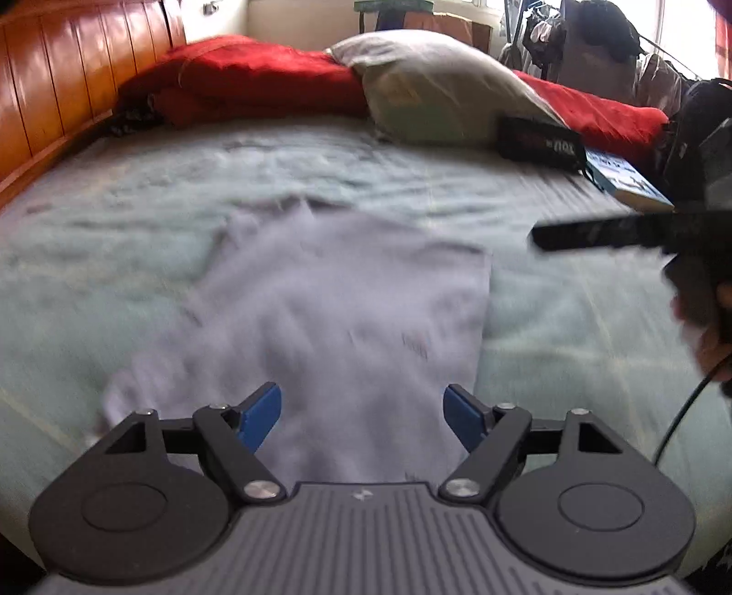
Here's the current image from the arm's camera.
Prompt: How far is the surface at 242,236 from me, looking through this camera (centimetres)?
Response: 27.1

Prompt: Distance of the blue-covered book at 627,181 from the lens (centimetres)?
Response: 53.0

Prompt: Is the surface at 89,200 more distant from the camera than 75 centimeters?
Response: No.

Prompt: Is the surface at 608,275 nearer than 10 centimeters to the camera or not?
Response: No.

